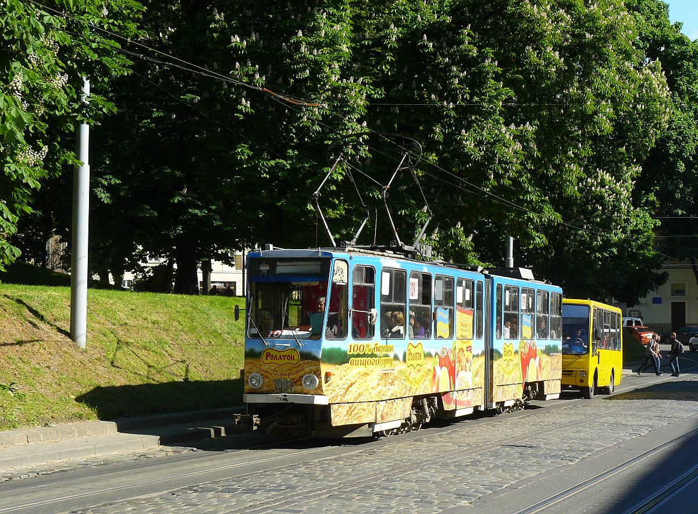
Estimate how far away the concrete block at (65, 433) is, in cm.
1353.1
